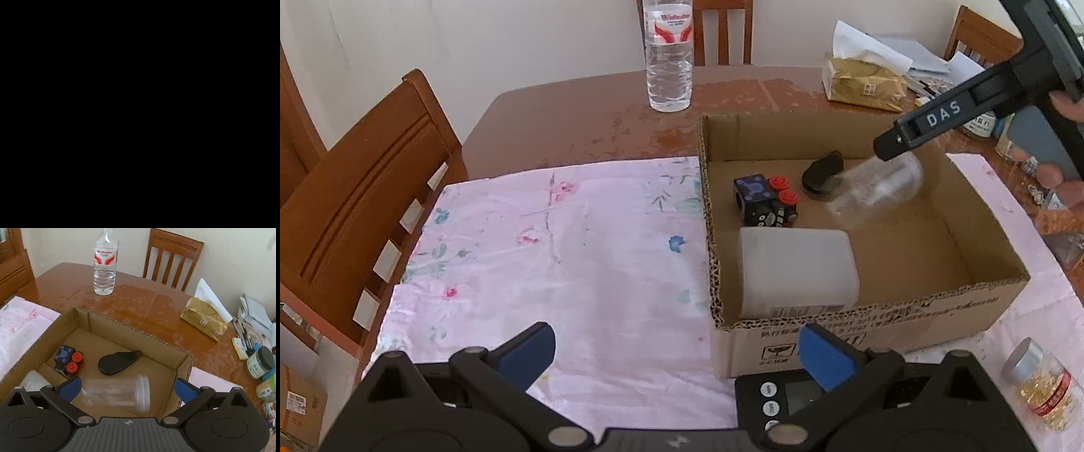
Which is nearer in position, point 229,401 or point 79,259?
point 229,401

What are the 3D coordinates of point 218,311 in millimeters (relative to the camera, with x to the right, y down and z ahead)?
(204, -73, 323)

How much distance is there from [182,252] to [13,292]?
1034 mm

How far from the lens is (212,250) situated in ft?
2.619

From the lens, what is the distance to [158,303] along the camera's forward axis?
43.2cm

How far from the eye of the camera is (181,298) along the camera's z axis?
0.471m

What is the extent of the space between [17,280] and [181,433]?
26.70 inches

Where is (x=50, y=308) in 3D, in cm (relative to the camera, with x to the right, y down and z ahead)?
(-25.1, -9.3, 35.5)

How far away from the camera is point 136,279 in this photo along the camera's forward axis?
50.0cm

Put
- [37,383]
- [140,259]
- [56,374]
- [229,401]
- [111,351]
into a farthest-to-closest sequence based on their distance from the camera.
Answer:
[140,259] > [111,351] > [56,374] > [37,383] > [229,401]

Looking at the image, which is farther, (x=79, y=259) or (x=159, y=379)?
(x=79, y=259)

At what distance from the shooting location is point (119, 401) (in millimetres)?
228

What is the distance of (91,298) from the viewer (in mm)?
401

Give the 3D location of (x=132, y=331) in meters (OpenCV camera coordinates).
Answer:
(-0.010, -0.016, 0.257)

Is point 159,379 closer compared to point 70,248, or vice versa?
point 159,379

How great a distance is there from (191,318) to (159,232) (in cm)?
81.2

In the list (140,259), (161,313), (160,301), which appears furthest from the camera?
(140,259)

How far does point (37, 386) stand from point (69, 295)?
0.316 m

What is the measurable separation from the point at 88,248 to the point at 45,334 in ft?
4.062

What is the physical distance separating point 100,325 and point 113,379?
0.108 m

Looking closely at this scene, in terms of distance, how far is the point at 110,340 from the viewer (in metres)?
0.300

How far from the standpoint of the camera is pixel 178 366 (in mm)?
272

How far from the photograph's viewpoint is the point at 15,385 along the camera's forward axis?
0.171m
